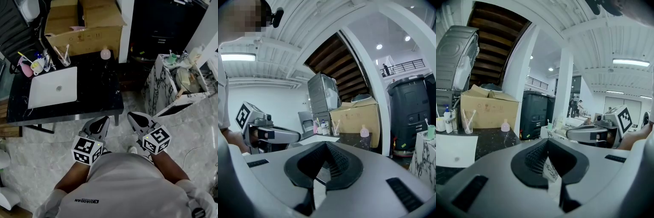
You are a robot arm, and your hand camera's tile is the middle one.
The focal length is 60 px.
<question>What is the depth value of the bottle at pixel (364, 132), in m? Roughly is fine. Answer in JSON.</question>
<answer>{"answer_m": 0.5}</answer>
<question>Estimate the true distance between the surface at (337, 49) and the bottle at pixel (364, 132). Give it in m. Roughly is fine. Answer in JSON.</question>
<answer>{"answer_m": 2.0}</answer>
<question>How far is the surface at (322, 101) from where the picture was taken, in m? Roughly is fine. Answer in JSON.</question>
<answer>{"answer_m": 1.3}</answer>
